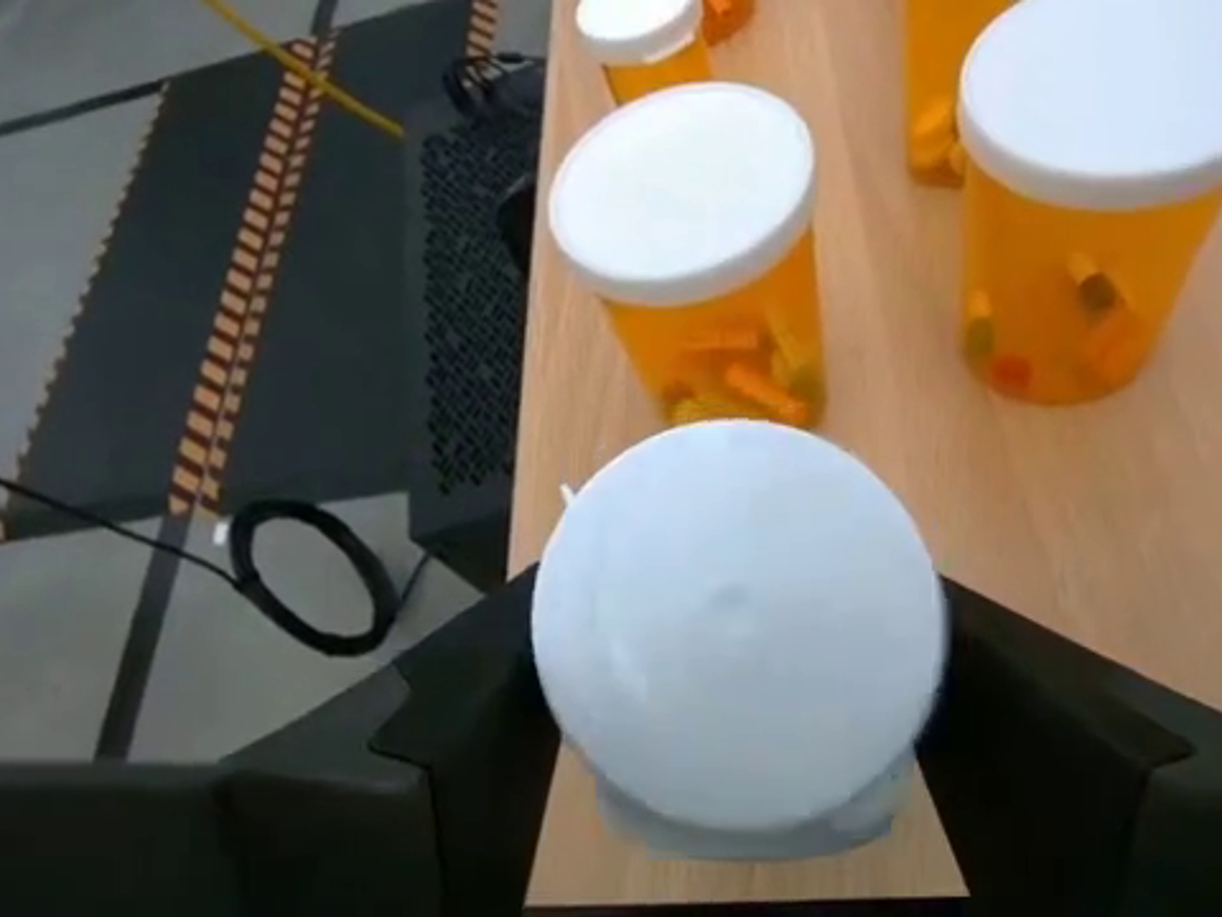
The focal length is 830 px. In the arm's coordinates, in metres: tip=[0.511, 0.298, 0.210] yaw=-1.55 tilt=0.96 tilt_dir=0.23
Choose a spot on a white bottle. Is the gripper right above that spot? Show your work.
White bottle: at (737, 630)
Where the gripper would land: (729, 611)
Error right in the image ≈ 0.008 m
Error up in the image ≈ -0.016 m
Image right, in the arm's axes = (cos(yaw), sin(yaw)) = (cos(-1.55), sin(-1.55)) = (0.021, -1.000)
Image up, in the arm's axes = (-sin(yaw), cos(yaw)) = (1.000, 0.021)
Move = error right × image right + error up × image up = 0.008 × (0.021, -1.000) + (-0.016) × (1.000, 0.021) = (-0.016, -0.008) m
New position = tip + move = (0.511, 0.298) + (-0.016, -0.008) = (0.495, 0.290) m
Distance to move = √((-0.016)² + (-0.008)²) = 0.018 m
Lined up (within 0.02 m)? 0.018 < 0.02, so yes
